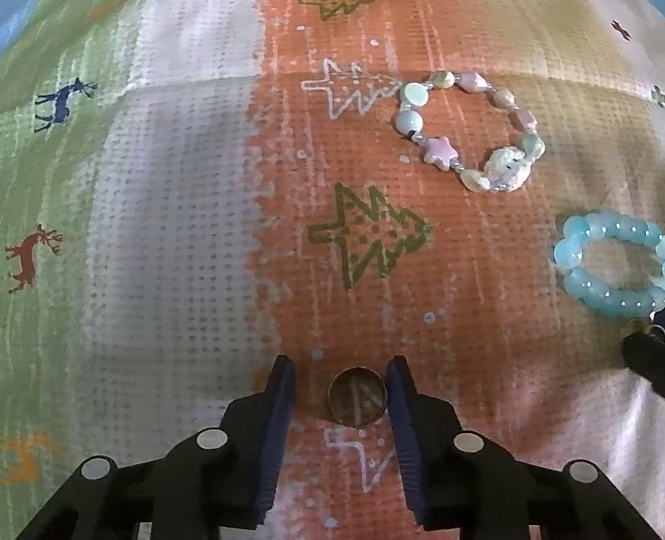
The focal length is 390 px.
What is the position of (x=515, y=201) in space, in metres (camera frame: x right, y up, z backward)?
(0.072, 0.027, -0.140)

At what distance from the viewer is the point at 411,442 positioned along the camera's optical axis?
0.081 m

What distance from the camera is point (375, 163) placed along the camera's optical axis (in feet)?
0.469

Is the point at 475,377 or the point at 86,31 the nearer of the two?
the point at 475,377

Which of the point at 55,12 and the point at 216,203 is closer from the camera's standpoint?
the point at 216,203

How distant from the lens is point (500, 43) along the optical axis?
16.1 centimetres

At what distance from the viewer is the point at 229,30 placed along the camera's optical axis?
160 mm

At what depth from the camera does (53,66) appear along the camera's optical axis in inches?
6.03

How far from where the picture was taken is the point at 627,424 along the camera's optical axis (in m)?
0.117

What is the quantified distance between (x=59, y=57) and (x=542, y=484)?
271 millimetres

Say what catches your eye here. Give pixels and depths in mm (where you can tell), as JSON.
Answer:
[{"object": "small dark metal ring", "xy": [355, 398]}, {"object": "patterned cloth", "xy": [181, 238], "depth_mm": 131}]

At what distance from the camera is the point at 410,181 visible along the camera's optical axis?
14.1cm

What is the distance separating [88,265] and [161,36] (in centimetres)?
12.0

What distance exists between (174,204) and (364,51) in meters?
0.108

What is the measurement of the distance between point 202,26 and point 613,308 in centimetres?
22.8

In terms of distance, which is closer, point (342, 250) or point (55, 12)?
point (342, 250)

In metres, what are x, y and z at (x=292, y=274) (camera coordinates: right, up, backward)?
(-0.014, -0.001, -0.130)

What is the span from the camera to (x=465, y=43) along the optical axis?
160 mm
